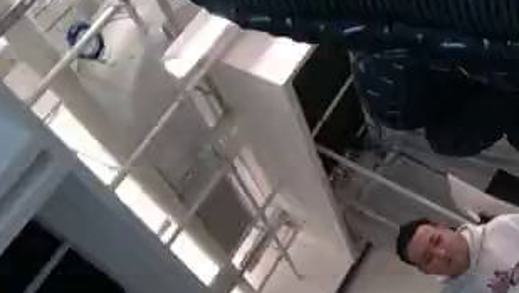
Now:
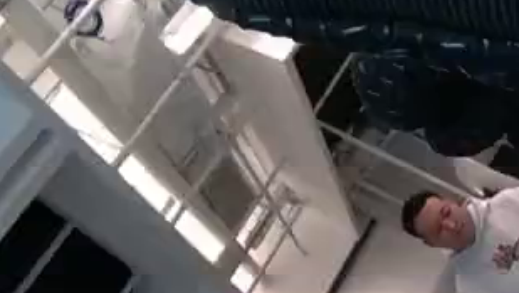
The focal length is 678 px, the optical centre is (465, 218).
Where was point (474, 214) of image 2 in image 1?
[469, 240]
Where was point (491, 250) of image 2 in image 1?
[487, 275]
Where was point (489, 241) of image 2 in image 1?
[485, 267]
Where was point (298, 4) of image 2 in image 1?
on the gripper
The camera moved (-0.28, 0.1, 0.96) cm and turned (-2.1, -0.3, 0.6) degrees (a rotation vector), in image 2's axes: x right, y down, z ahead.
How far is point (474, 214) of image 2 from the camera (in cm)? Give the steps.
Match in image 1: (469, 240)
Lens distortion: small
Without the rotation = (469, 240) rotated by (2.1, 0.3, -0.6) degrees = (473, 215)
Shift in x = 473 - 474 = -1 px, too small to triangulate
Estimated depth ≈ 172.9 cm
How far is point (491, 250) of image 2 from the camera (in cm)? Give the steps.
Match in image 1: (487, 275)
Lens distortion: small
Without the rotation = (487, 275) rotated by (2.1, 0.3, -0.6) degrees = (491, 250)
Shift in x = 491 - 491 = 0 px, too small to triangulate
Estimated depth ≈ 172.5 cm
